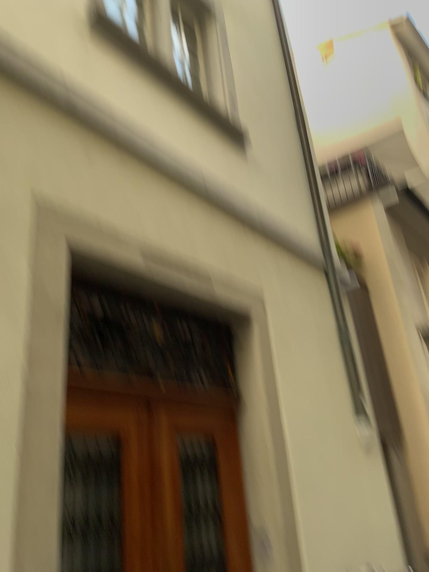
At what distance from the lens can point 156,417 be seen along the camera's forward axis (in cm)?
286

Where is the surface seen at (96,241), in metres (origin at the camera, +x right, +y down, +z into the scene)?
(-0.64, -0.23, 2.56)

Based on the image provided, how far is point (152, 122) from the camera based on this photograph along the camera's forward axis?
328 cm

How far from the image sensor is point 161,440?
2.84m

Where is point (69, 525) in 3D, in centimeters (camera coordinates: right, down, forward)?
(-70, 115, 230)

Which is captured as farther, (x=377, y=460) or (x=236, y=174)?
(x=377, y=460)

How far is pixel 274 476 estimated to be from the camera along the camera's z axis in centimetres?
322

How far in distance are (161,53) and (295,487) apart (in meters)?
3.57

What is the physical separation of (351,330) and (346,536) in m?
1.95

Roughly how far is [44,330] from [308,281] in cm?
300

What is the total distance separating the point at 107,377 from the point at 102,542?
0.81 m

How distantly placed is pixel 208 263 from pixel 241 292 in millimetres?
400

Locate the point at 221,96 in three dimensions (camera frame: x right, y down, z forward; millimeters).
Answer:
(55, -1787, 4539)

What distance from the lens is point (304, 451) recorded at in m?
3.54

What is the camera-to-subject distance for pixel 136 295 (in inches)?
121

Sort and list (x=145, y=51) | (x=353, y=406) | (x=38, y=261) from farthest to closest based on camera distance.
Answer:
(x=353, y=406) → (x=145, y=51) → (x=38, y=261)

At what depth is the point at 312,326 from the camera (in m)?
4.36

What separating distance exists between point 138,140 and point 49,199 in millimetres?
893

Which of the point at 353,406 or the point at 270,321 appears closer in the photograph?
the point at 270,321

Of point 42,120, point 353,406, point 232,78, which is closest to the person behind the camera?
point 42,120

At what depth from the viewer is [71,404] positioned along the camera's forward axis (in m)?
2.43

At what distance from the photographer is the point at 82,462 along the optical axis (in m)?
2.44

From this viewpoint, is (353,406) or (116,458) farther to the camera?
(353,406)
